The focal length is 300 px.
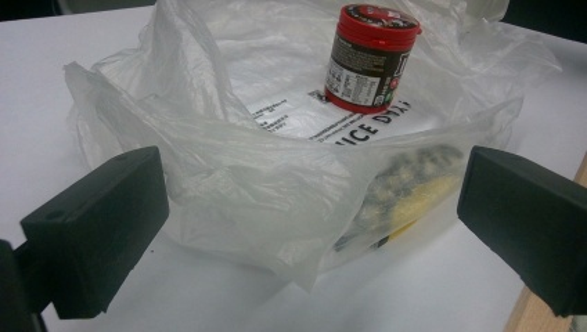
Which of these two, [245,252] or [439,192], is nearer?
[245,252]

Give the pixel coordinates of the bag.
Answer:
(277, 172)

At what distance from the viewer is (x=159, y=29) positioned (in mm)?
169

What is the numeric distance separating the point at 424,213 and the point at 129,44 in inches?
13.15

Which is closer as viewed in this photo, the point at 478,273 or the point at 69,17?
the point at 478,273

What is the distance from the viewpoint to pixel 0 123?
206 mm

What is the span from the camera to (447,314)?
14.5 cm

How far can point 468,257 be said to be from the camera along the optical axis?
0.172m

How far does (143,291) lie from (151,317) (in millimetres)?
14

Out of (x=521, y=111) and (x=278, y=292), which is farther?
(x=521, y=111)

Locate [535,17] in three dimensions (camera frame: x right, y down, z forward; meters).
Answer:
(0.457, -0.282, 0.565)

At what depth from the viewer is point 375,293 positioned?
149 mm

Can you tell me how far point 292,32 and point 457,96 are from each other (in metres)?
0.189

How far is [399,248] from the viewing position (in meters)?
0.171

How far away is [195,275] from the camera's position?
0.478ft

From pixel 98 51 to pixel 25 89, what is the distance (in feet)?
0.278

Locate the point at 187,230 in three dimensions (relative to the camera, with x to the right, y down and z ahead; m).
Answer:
(-0.052, 0.031, 0.146)

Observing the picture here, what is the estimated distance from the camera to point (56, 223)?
0.053 meters
